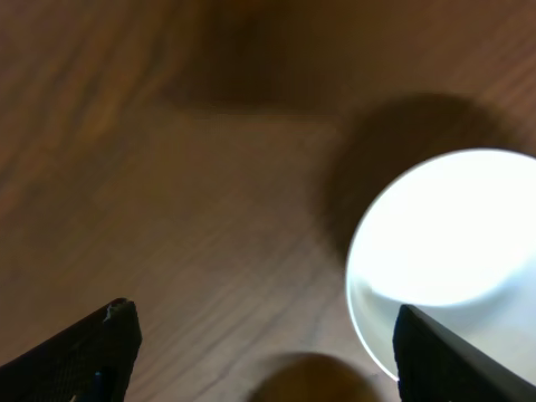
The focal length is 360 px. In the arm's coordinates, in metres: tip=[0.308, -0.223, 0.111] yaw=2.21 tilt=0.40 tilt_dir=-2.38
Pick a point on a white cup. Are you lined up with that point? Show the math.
White cup: pixel (484, 243)
Going straight down, the gripper lands at: (272, 252)
Error right in the picture ≈ 0.122 m
Error up in the picture ≈ 0.007 m
Picture right, in the arm's axes = (cos(yaw), sin(yaw)) = (cos(2.21), sin(2.21)) = (-0.597, 0.803)
Picture up, in the arm's axes = (-sin(yaw), cos(yaw)) = (-0.803, -0.597)
Move = error right × picture right + error up × picture up = 0.122 × (-0.597, 0.803) + 0.007 × (-0.803, -0.597) = (-0.078, 0.094) m
Goal = tip + move = (0.308, -0.223) + (-0.078, 0.094) = (0.230, -0.129) m
Distance to move = √((-0.078)² + 0.094²) = 0.122 m
Lined up (within 0.02 m)? 0.122 ≥ 0.02, so no
